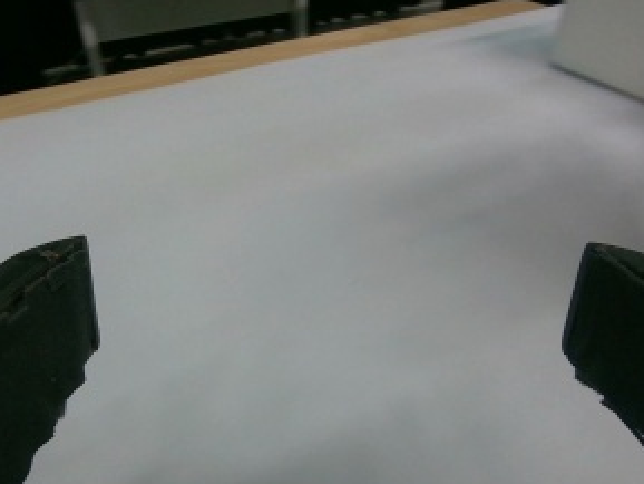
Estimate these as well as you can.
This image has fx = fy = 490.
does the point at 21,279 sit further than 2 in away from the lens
yep

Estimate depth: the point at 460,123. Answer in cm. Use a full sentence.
The point at 460,123 sits 34.5 cm from the camera.

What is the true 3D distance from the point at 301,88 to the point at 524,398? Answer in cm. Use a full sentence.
Taking depth into account, the point at 301,88 and the point at 524,398 are 28.3 cm apart.

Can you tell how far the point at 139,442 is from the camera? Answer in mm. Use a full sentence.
The depth of the point at 139,442 is 162 mm.

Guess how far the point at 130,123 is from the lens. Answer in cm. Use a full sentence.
The camera sees the point at 130,123 at a depth of 33.2 cm.

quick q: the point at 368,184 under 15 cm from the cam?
nope

